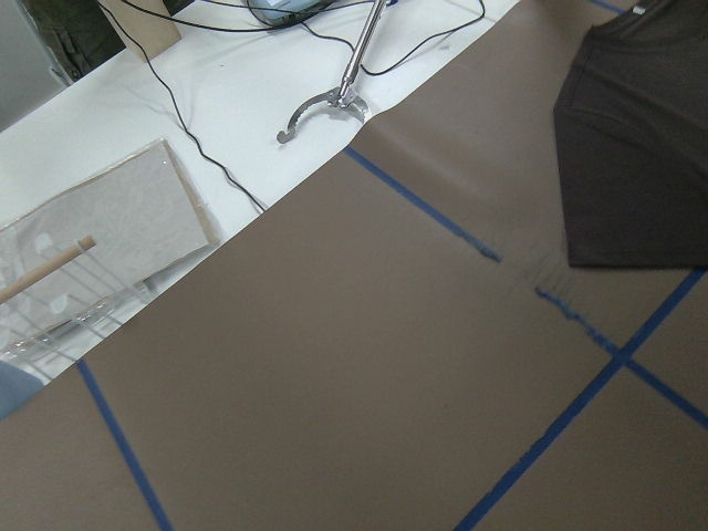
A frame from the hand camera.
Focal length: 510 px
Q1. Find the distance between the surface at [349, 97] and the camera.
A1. 76.4 centimetres

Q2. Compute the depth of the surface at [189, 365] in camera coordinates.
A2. 51.3 centimetres

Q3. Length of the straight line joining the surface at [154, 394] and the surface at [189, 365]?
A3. 4.3 centimetres

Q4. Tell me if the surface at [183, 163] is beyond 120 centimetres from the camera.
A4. no

